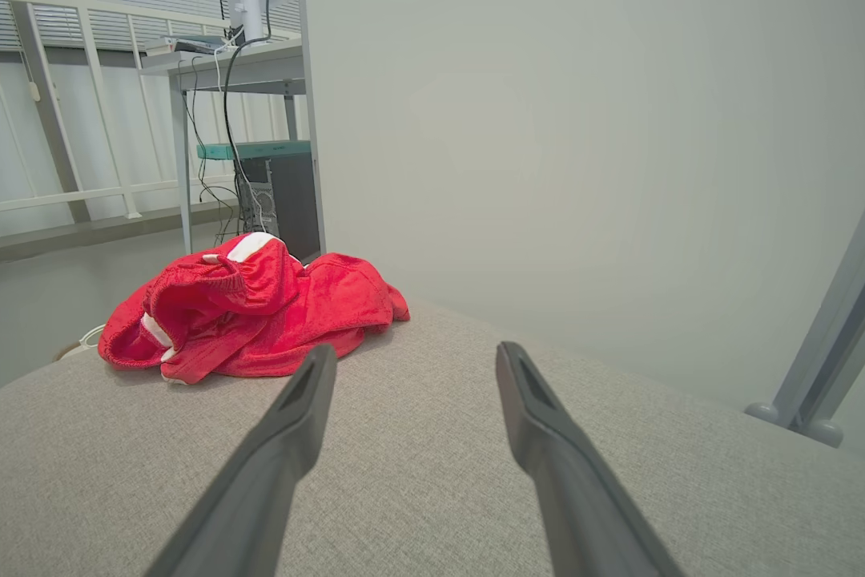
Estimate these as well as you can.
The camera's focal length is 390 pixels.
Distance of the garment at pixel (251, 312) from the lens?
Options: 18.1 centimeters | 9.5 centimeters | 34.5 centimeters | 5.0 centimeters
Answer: 34.5 centimeters
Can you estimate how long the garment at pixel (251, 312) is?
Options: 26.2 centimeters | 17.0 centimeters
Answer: 26.2 centimeters
